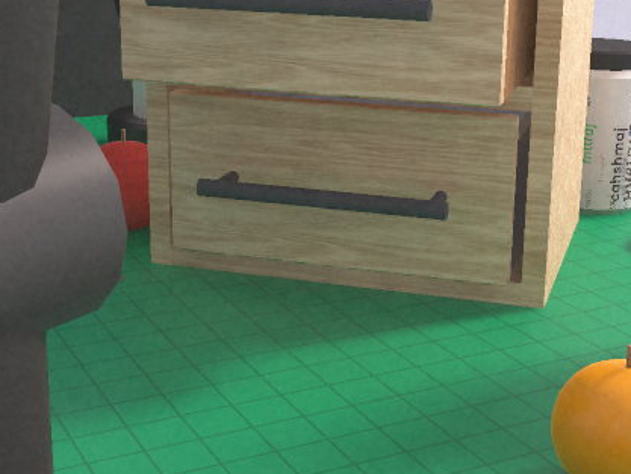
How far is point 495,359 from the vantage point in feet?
2.142

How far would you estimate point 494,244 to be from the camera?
2.343 feet

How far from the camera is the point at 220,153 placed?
0.755 meters

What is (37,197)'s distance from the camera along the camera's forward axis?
264mm

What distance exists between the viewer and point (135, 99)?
109.5 centimetres

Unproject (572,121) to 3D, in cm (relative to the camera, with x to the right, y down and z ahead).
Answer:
(17.5, -7.8, 79.2)

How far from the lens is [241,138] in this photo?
74.7 centimetres

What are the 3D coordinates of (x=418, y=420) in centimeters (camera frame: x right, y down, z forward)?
(5.1, 9.0, 58.2)

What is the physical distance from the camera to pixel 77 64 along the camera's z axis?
1242 mm

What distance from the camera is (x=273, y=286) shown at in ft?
2.502

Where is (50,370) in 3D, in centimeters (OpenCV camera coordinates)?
(-14.1, 7.1, 63.8)

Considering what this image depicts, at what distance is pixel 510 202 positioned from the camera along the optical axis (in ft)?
2.307
